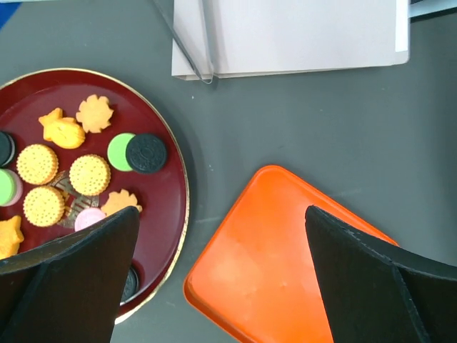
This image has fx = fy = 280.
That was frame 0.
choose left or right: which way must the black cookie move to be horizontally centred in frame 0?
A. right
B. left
A

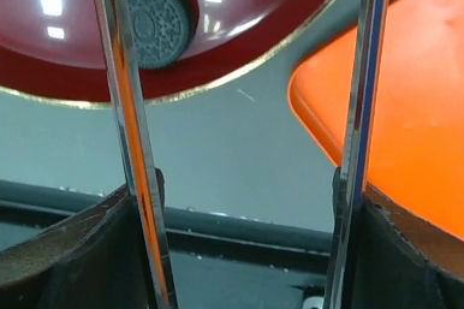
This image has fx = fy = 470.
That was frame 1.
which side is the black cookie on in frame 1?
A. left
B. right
A

